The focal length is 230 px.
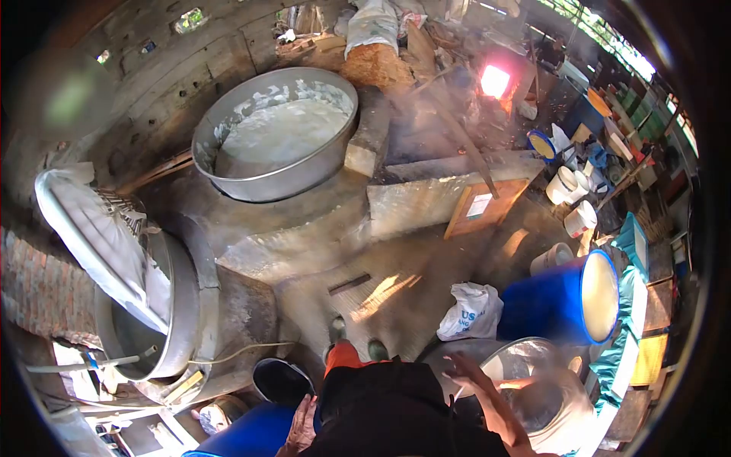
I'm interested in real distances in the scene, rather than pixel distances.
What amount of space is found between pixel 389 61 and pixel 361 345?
79.66 inches

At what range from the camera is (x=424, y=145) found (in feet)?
4.247

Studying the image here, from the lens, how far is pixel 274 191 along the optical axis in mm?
1000

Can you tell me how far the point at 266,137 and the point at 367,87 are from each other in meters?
0.673

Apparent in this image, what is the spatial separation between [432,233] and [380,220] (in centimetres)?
46.1

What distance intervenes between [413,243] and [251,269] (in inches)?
41.38

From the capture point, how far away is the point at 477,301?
52.65 inches

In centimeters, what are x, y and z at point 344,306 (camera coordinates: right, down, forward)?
(-3.8, 49.8, 142.1)

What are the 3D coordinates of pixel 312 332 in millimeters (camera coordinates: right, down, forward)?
(-238, 645, 1321)

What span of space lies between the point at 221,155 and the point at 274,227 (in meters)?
0.760

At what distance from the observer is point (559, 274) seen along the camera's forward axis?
115.2 centimetres

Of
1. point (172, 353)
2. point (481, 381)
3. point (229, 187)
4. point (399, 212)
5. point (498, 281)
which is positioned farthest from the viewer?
point (498, 281)

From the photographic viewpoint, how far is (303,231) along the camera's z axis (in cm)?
99.5

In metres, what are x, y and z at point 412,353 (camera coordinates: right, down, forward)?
(0.389, 0.797, 1.286)

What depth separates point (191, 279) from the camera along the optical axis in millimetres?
859

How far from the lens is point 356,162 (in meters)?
1.025

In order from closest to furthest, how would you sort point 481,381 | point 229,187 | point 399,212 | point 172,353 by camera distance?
point 481,381, point 172,353, point 229,187, point 399,212

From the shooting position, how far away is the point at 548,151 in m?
1.833

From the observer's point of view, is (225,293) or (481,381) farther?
(225,293)

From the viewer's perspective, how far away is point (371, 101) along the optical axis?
1.081 meters

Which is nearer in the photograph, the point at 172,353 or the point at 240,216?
the point at 172,353

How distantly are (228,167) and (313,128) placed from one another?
57.3 cm
